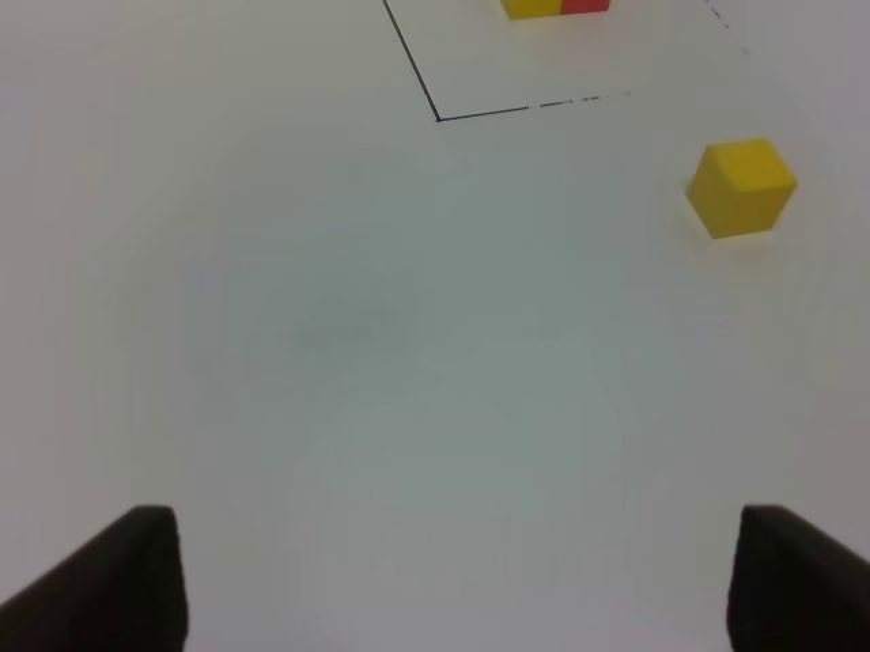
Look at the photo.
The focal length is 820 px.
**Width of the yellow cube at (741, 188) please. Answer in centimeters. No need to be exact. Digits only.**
6

